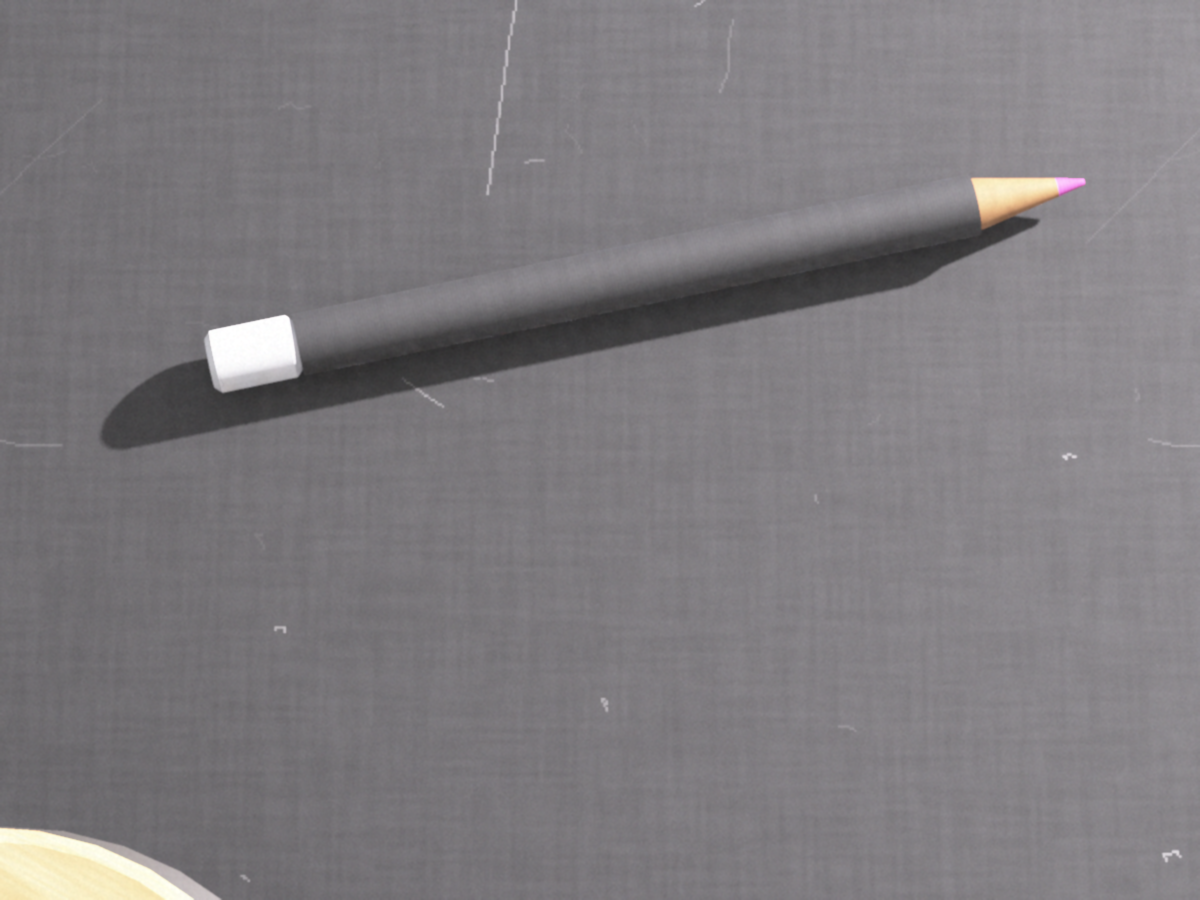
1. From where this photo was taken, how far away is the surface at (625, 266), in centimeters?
64.1 cm
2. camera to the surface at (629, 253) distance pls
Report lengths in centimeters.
64.2 cm
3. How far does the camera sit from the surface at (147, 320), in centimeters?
64.9 cm
